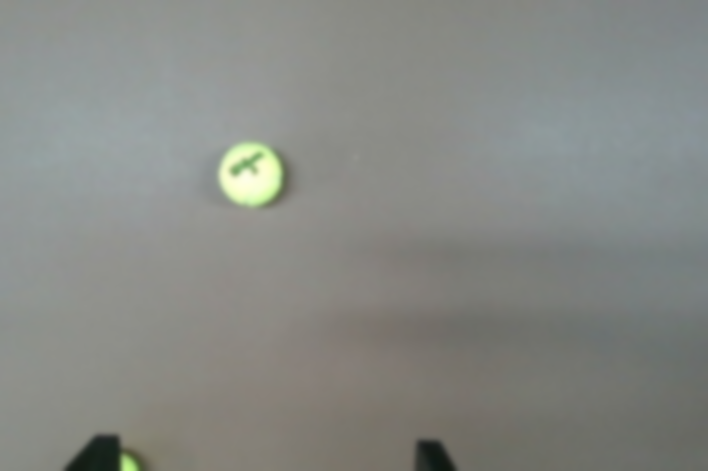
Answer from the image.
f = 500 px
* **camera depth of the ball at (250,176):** 530 mm.
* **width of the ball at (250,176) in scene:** 70 mm.
